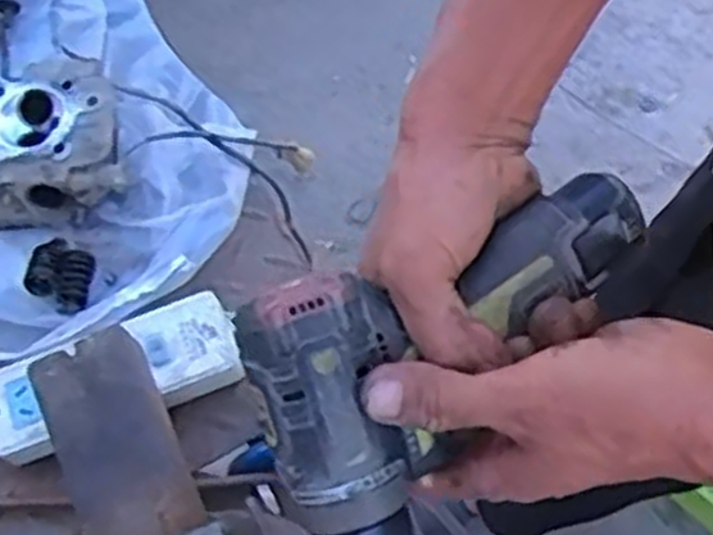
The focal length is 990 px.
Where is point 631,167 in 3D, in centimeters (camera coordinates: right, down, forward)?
(43.3, -15.8, 154.2)

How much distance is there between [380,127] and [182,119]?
0.85m

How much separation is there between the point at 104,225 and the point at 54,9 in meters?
0.20

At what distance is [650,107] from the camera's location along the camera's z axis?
1.57 metres

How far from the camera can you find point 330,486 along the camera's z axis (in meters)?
0.39

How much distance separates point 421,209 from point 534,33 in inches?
3.76

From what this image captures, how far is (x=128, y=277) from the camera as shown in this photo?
688mm

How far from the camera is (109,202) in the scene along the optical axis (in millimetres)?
700

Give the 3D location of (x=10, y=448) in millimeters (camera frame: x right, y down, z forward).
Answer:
(-213, 112, 617)

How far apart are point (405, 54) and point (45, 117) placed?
103.1 centimetres

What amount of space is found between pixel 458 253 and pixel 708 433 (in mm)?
116

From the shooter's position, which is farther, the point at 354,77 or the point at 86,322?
the point at 354,77

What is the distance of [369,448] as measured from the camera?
0.39 metres

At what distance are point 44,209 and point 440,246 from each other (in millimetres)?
387

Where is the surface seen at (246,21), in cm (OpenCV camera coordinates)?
(-18.3, -41.1, 164.2)

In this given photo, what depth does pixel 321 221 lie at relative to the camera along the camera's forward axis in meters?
1.43

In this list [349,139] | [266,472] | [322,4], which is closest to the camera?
[266,472]

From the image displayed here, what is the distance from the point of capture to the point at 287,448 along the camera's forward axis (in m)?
0.39

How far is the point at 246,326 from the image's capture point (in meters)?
0.38

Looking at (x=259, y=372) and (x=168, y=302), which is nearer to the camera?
(x=259, y=372)

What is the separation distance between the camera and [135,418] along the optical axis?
0.54 m

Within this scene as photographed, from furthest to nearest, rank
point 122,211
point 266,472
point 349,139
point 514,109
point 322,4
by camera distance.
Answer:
1. point 322,4
2. point 349,139
3. point 122,211
4. point 266,472
5. point 514,109

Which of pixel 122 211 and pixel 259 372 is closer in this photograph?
pixel 259 372
